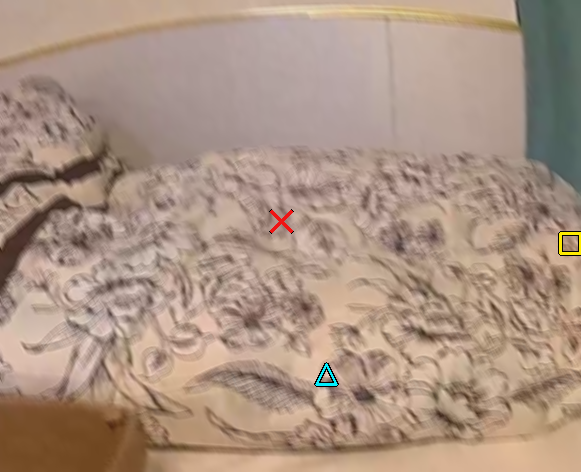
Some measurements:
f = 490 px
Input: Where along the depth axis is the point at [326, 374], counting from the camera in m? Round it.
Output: 0.50
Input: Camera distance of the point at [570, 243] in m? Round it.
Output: 0.64
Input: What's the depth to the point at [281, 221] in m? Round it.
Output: 0.70
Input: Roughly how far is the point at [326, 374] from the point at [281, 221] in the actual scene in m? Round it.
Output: 0.26
